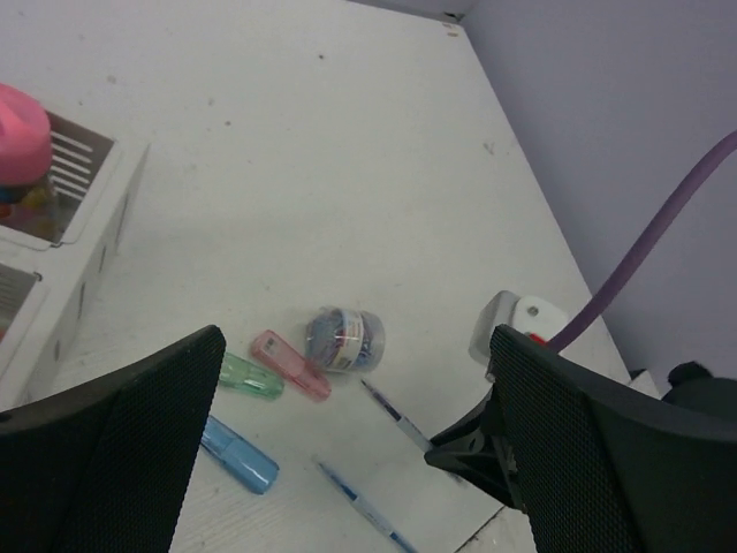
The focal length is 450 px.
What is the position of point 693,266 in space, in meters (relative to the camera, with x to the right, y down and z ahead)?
(0.480, -0.020, 0.670)

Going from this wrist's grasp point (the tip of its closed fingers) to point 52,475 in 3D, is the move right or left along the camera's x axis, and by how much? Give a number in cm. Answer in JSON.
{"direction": "left", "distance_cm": 4.4}

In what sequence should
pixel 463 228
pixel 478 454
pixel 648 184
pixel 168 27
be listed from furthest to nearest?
pixel 648 184, pixel 463 228, pixel 168 27, pixel 478 454

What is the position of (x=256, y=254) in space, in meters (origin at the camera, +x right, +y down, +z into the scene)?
(-0.115, -0.025, 0.432)

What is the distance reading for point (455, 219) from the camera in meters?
0.619

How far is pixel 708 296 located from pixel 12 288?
814mm

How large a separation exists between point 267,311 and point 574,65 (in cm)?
65.8

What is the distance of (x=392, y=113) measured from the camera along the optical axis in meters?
0.622

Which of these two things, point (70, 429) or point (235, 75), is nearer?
point (70, 429)

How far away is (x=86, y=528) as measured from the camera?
81 mm

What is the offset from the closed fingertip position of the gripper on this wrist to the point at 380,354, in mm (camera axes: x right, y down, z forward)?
(13, 43, 261)

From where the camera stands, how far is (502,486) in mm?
313

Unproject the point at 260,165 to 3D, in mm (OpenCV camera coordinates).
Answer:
(-121, -120, 470)

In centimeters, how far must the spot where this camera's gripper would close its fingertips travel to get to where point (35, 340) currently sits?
16.2

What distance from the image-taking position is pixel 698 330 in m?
0.684

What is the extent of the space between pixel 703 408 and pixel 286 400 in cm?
30.8

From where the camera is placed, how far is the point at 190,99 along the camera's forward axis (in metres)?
0.449

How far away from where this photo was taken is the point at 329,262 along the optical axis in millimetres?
478

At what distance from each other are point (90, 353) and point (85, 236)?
0.439 ft

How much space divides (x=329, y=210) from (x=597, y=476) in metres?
0.446

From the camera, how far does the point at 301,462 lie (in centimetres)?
38.7

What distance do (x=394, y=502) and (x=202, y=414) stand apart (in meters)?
0.344

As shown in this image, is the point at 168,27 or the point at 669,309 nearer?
the point at 168,27

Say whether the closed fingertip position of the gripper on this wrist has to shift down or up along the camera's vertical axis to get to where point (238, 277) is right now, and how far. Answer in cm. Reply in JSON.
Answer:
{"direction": "up", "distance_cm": 2.7}

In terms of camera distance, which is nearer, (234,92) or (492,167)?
(234,92)

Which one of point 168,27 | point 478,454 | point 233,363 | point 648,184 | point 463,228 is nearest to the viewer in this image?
point 478,454

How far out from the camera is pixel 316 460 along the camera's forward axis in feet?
1.297
